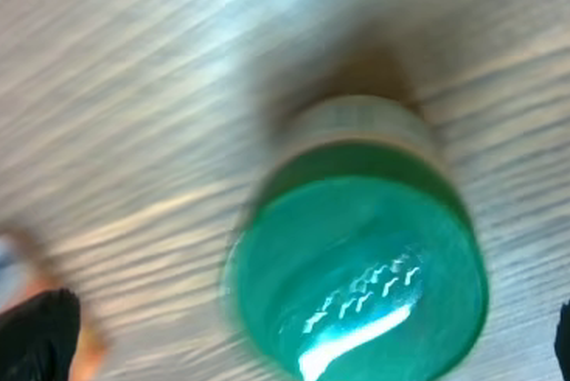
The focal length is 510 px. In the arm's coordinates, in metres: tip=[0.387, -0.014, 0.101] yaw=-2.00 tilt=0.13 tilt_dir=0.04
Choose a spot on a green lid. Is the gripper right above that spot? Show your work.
Green lid: at (356, 285)
Going straight down, the gripper lands at: (326, 253)
Offset right in the picture ≈ 0.008 m
Offset up in the picture ≈ -0.007 m
Picture right, in the arm's axes = (cos(yaw), sin(yaw)) = (cos(-2.00), sin(-2.00)) = (-0.416, -0.909)
Picture up, in the arm's axes = (-sin(yaw), cos(yaw)) = (0.909, -0.416)
Move = offset right × picture right + offset up × picture up = 0.008 × (-0.416, -0.909) + (-0.007) × (0.909, -0.416) = (-0.010, -0.004) m
Goal = tip + move = (0.387, -0.014) + (-0.010, -0.004) = (0.377, -0.018) m
Distance to move = √((-0.010)² + (-0.004)²) = 0.011 m
Lined up (within 0.02 m)? 0.011 < 0.02, so yes
